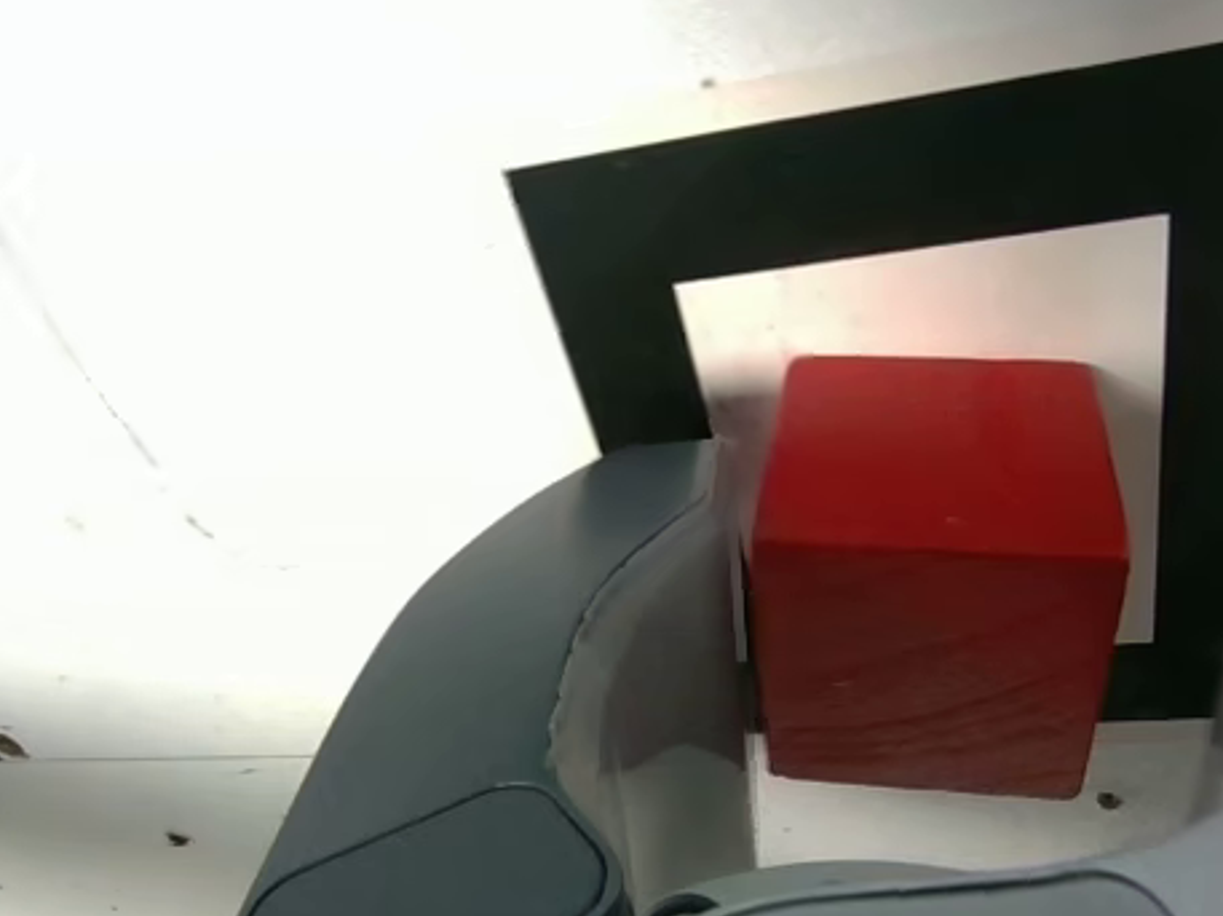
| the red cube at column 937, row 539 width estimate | 1.5 in |
